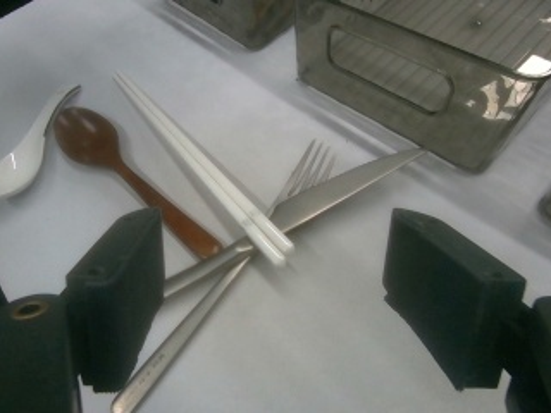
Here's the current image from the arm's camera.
measured depth of the white chopsticks located at 207,172 (mm):
253
camera range to the point at 81,129 (mm):
264
direct distance the white chopsticks located at 207,172–the point at 274,98 (mm):
84
